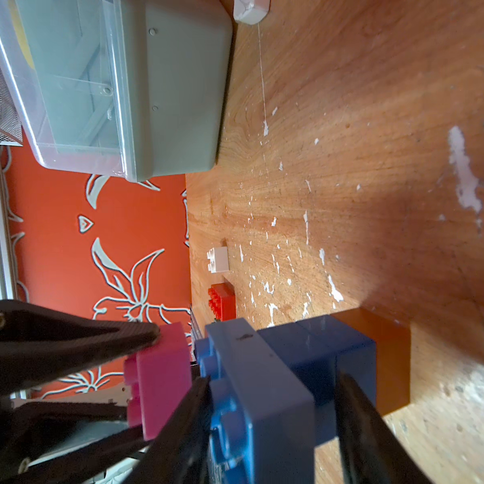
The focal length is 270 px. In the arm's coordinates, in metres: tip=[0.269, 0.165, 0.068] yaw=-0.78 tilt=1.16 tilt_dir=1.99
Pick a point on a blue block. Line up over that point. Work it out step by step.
Blue block: at (331, 352)
Spot straight below the gripper: (365, 362)
Error right in the picture ≈ 0.003 m
Error up in the picture ≈ 0.010 m
Picture right, in the arm's axes = (cos(yaw), sin(yaw)) = (cos(-0.78), sin(-0.78)) = (0.711, -0.703)
Picture up, in the arm's axes = (-sin(yaw), cos(yaw)) = (0.703, 0.711)
Move = error right · picture right + error up · picture up = 0.003 · (0.711, -0.703) + 0.010 · (0.703, 0.711) = (0.009, 0.005) m
New position = tip + move = (0.269, 0.165) + (0.009, 0.005) = (0.278, 0.170) m
Length of the move = √(0.009² + 0.005²) = 0.010 m
Already lined up (within 0.02 m)? 0.010 < 0.02, so yes
